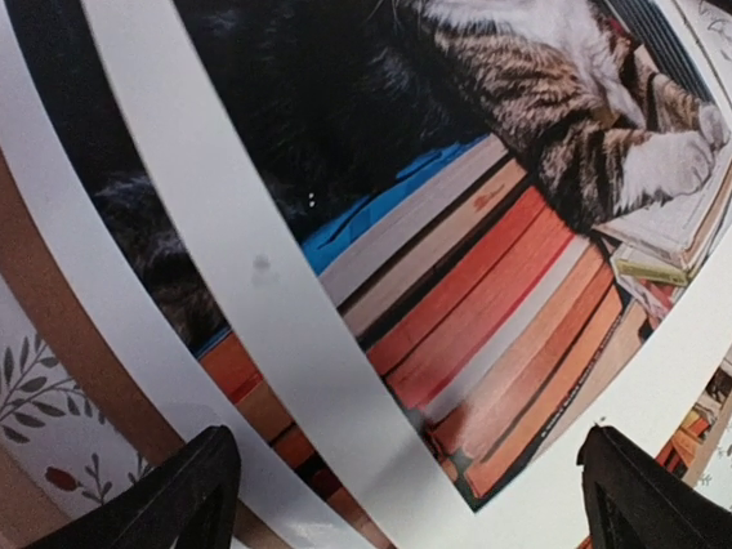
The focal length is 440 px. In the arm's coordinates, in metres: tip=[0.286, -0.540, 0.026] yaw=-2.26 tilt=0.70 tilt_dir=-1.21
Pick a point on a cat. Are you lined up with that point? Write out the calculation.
Cat: pixel (376, 49)
Going straight down, the gripper lands at: (382, 433)
Error right in the image ≈ -0.003 m
Error up in the image ≈ 0.112 m
Image right, in the arm's axes = (cos(yaw), sin(yaw)) = (cos(-2.26), sin(-2.26)) = (-0.636, -0.772)
Image up, in the arm's axes = (-sin(yaw), cos(yaw)) = (0.772, -0.636)
Move = error right · image right + error up · image up = -0.003 · (-0.636, -0.772) + 0.112 · (0.772, -0.636) = (0.088, -0.069) m
Target = tip + move = (0.286, -0.540) + (0.088, -0.069) = (0.374, -0.609) m
Length of the move = √(0.088² + (-0.069)²) = 0.112 m
Lined up (within 0.02 m)? 0.112 ≥ 0.02, so no
